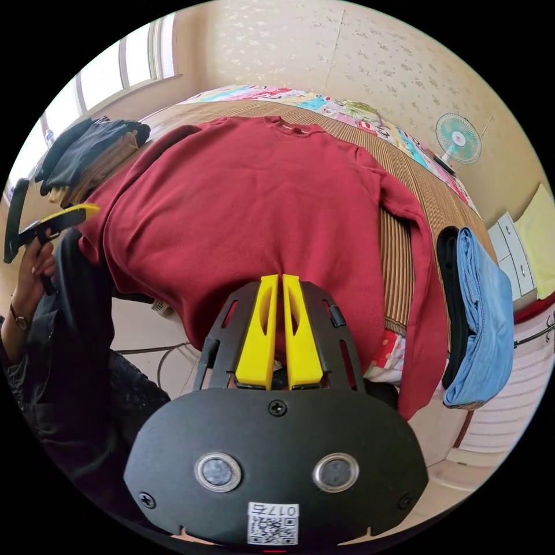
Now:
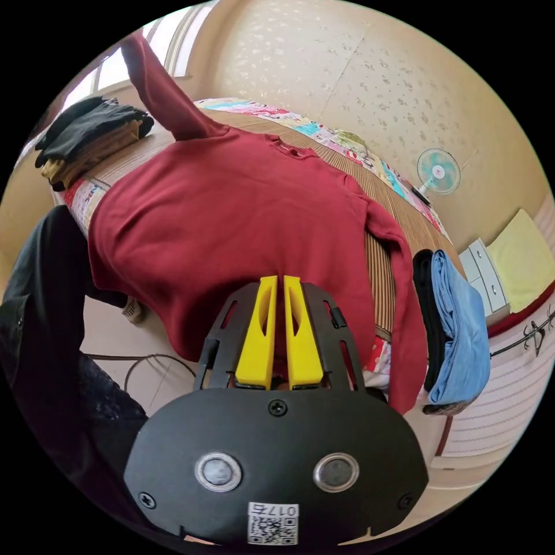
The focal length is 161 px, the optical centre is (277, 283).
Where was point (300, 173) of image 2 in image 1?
[305, 152]
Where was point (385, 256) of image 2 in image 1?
[404, 236]
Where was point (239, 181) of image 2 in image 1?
[237, 172]
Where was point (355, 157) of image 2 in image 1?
[368, 127]
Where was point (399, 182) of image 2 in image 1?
[419, 151]
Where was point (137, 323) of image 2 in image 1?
[167, 315]
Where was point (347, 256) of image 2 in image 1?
[356, 242]
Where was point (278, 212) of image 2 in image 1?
[278, 200]
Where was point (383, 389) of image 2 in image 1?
[395, 385]
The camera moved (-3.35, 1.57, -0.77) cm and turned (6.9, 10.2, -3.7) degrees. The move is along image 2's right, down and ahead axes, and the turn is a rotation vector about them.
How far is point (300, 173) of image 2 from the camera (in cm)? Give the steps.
Same point in image 1: (305, 152)
Lens distortion: too large to triangulate
Depth by eye ≈ 35.0 cm
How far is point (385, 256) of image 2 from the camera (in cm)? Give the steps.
Same point in image 1: (404, 236)
Lens distortion: too large to triangulate
Depth by eye ≈ 30.1 cm
